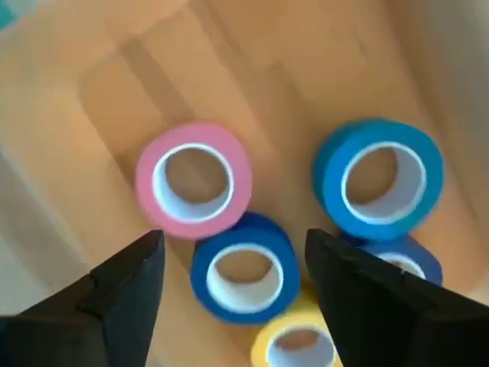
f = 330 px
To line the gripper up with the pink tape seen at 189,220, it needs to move 0.020 m to the left.
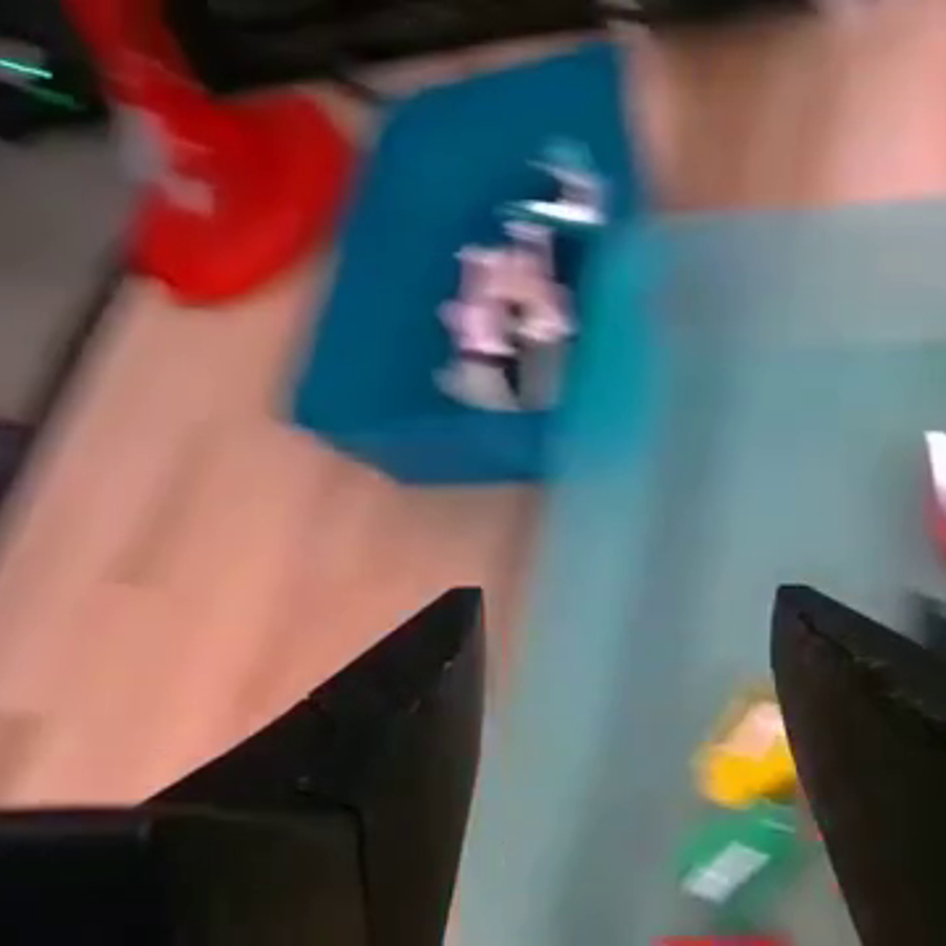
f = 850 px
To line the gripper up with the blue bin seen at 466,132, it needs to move 0.055 m to the left.
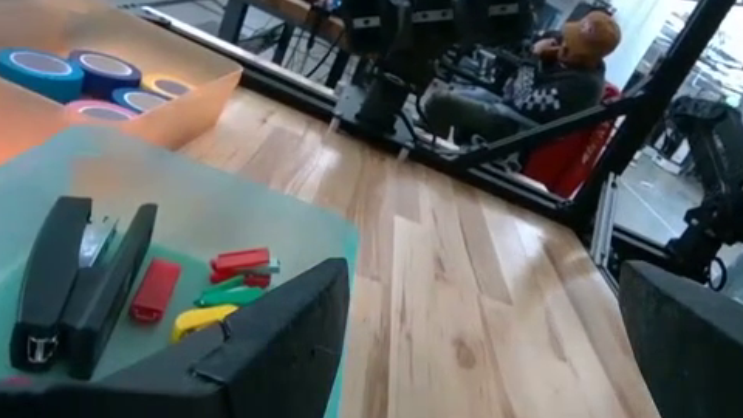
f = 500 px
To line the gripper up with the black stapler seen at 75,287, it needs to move 0.197 m to the left.
